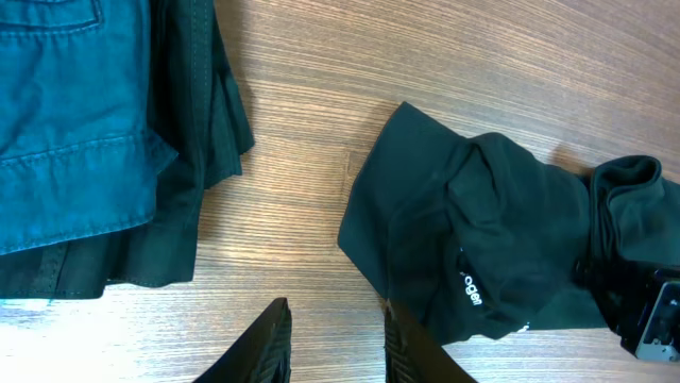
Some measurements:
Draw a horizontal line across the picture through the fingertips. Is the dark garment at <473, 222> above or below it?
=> Above.
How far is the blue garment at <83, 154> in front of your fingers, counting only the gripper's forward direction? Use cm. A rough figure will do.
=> 7 centimeters.
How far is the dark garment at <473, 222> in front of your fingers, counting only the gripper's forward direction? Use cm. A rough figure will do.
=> 19 centimeters.
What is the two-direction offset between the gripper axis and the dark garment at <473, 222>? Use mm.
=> Right: 115 millimeters, down: 83 millimeters.
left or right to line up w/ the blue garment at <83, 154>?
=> Left.
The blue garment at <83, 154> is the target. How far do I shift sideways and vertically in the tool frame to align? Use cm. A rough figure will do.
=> Left: 11 centimeters, up: 2 centimeters.
